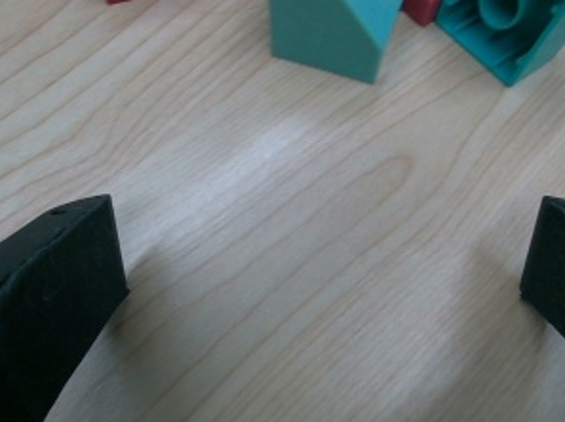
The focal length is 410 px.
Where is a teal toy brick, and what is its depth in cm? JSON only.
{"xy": [331, 33], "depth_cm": 10.6}
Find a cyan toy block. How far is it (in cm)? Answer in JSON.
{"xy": [514, 33], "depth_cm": 11.9}
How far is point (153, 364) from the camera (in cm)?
8.8
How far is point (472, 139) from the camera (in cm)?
11.0
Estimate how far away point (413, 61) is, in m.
0.12
